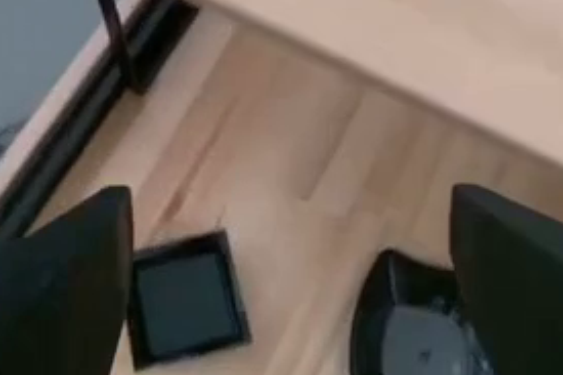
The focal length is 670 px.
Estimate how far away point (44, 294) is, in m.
0.069
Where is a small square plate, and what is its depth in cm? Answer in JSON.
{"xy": [185, 298], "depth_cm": 36.5}
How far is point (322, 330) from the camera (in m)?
0.360
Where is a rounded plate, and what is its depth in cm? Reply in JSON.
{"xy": [426, 353], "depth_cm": 33.1}
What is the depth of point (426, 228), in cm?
38.0
